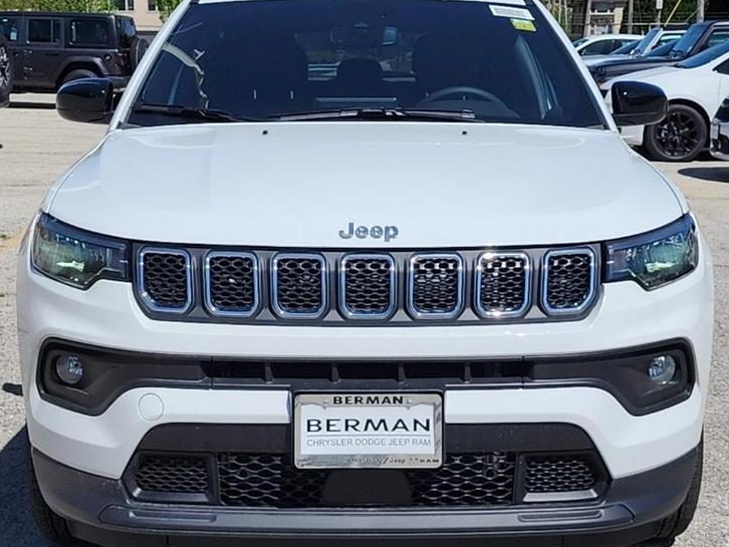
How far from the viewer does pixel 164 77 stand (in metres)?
4.16

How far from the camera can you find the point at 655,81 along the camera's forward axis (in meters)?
13.9

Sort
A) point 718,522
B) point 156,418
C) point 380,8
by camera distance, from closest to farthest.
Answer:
point 156,418 < point 718,522 < point 380,8

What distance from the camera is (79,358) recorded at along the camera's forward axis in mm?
2749

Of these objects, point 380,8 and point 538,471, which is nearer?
point 538,471

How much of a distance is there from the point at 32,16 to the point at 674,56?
13.5 meters

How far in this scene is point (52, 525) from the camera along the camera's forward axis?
10.6ft

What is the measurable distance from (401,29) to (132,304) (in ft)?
6.54

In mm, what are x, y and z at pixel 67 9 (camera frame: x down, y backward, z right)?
(-15116, -65620, -16985)

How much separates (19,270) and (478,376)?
1258mm

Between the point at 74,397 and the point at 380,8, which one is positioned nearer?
the point at 74,397

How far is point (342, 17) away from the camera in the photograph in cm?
434

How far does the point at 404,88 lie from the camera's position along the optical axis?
4118 mm

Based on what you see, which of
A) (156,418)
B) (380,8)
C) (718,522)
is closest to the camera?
(156,418)

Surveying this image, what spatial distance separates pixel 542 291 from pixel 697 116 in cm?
1222

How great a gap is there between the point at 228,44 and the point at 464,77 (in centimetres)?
88

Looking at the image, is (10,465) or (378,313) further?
(10,465)

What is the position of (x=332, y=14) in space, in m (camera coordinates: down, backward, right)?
(-0.99, -4.37, -0.12)

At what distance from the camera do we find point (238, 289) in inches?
106

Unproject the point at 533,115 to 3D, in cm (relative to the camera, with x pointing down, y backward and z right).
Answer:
(-55, -400, 59)

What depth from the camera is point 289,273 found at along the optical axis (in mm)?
2686

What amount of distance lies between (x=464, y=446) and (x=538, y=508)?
0.26m

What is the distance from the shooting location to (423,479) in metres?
2.73
